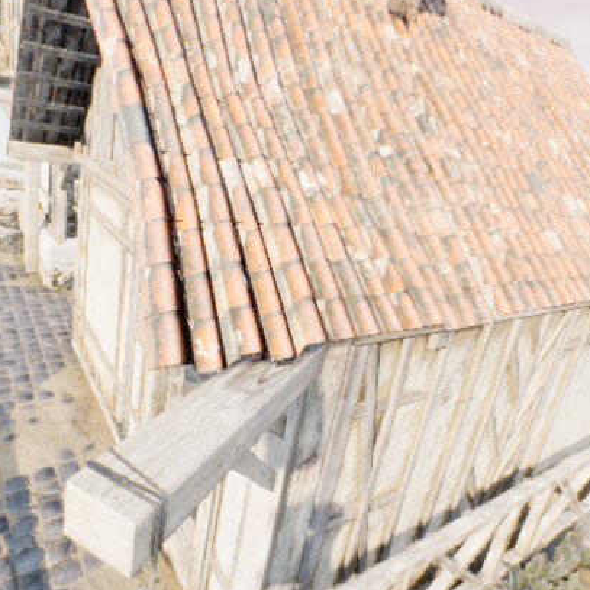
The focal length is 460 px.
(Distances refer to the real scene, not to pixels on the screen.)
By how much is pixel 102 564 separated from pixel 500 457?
3.76m

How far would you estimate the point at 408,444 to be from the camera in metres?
3.48

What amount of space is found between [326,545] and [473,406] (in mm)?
1574

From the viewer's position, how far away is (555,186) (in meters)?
4.85

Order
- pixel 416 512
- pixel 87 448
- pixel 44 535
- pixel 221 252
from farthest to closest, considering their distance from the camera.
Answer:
pixel 87 448 → pixel 44 535 → pixel 416 512 → pixel 221 252

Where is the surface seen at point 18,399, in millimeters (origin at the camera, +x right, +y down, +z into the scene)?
(-3657, 1359, 6042)

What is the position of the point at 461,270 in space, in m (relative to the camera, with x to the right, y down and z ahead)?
(1.15, -0.18, 3.28)

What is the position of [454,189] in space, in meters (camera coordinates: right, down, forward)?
(1.25, -0.84, 3.67)

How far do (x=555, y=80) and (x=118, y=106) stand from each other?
6400 millimetres

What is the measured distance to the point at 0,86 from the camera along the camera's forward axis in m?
11.8

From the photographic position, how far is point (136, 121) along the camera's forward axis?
219cm

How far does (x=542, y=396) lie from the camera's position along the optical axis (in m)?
4.60

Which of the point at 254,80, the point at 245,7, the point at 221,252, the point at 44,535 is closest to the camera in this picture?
the point at 221,252

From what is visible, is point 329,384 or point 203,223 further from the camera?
point 329,384

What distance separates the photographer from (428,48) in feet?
15.0

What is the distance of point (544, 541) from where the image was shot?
5270 mm

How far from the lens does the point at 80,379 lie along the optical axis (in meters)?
6.72

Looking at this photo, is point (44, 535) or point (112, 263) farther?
point (112, 263)

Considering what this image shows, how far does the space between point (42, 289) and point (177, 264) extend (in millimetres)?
8657

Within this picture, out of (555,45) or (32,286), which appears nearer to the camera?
(555,45)

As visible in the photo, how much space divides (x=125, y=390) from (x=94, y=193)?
274cm

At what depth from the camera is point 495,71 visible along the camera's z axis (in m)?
5.28

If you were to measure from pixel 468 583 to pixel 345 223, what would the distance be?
3.62 meters
